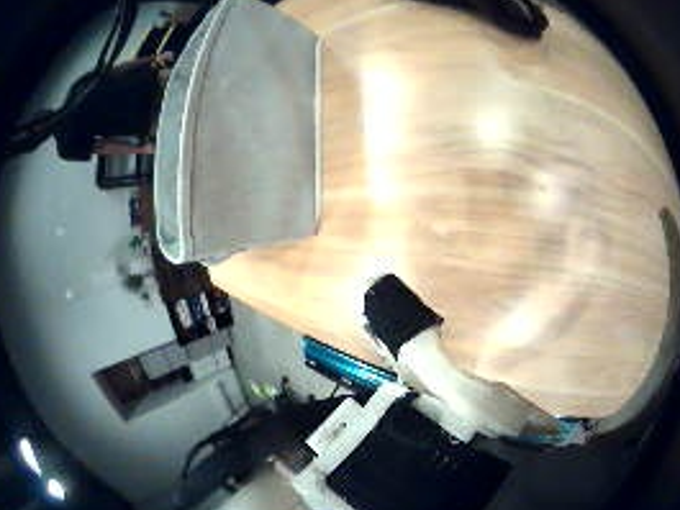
Taking the point at (501, 201) as the closer one, how much farther is the spot at pixel (357, 203)? Give it in mm. 79 mm
Is the spot at pixel (419, 183) at less than 300 mm from the camera? Answer yes or no. yes
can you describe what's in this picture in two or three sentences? a fisheye view shows a light wood surface with a grey, pale-edged object resting on it and a white arm-like part with a black tip reaching over it. off to the side there's a room with pale walls, dark furniture and some cables. a shiny blue thing is visible near the edge of the wood.
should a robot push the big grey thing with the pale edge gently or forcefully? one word gently
How much distance separates the camera from the spot at pixel (375, 175)? Give it in mm. 191 mm
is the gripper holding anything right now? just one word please unclear
I want to know how far the spot at pixel (332, 106) is from the camera. Give it in mm. 203 mm
